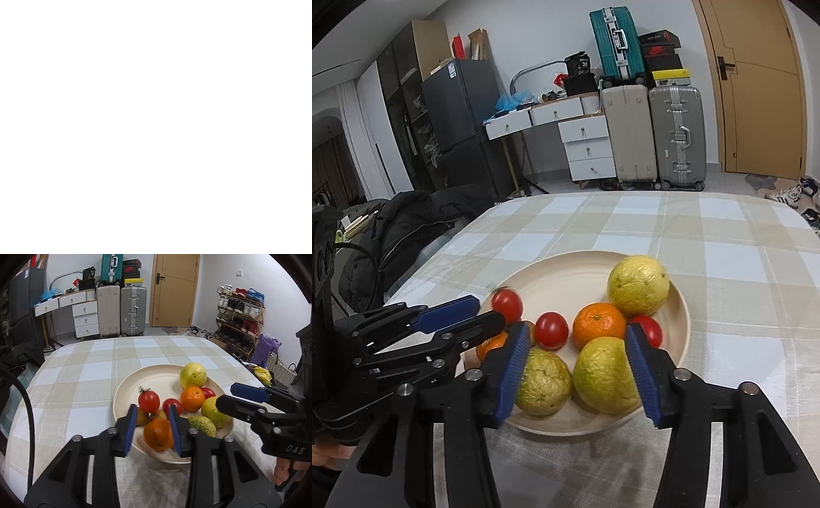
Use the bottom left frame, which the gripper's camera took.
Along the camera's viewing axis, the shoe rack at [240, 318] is 137 cm out.
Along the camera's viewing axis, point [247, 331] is 124 cm out.
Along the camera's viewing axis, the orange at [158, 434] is 14 cm out.
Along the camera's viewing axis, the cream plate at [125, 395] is 24 cm out.
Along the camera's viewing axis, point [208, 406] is 19 cm out.
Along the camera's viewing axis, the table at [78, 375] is 30 cm out.
